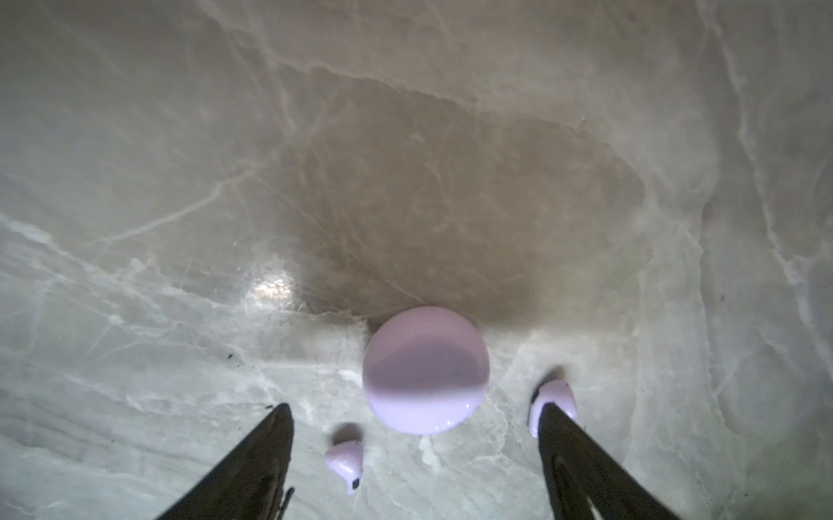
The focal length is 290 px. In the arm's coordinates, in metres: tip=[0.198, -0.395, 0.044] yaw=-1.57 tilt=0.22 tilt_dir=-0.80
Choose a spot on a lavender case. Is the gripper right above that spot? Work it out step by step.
Lavender case: at (425, 368)
Spot straight below the gripper: (409, 395)
Error right in the image ≈ 0.006 m
Error up in the image ≈ 0.010 m
Image right, in the arm's axes = (cos(yaw), sin(yaw)) = (cos(-1.57), sin(-1.57)) = (0.001, -1.000)
Image up, in the arm's axes = (-sin(yaw), cos(yaw)) = (1.000, 0.001)
Move = error right · image right + error up · image up = 0.006 · (0.001, -1.000) + 0.010 · (1.000, 0.001) = (0.010, -0.006) m
Target = tip + move = (0.198, -0.395) + (0.010, -0.006) = (0.208, -0.401) m
Length of the move = √(0.010² + (-0.006)²) = 0.012 m
Lined up (within 0.02 m)? 0.012 < 0.02, so yes
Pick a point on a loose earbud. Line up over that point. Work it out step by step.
Loose earbud: at (345, 464)
Spot straight below the gripper: (409, 395)
Error right in the image ≈ -0.026 m
Error up in the image ≈ -0.040 m
Image right, in the arm's axes = (cos(yaw), sin(yaw)) = (cos(-1.57), sin(-1.57)) = (0.001, -1.000)
Image up, in the arm's axes = (-sin(yaw), cos(yaw)) = (1.000, 0.001)
Move = error right · image right + error up · image up = -0.026 · (0.001, -1.000) + (-0.040) · (1.000, 0.001) = (-0.040, 0.026) m
Target = tip + move = (0.198, -0.395) + (-0.040, 0.026) = (0.158, -0.369) m
Length of the move = √((-0.040)² + 0.026²) = 0.048 m
Lined up before moving (within 0.02 m)? 0.048 ≥ 0.02, so no
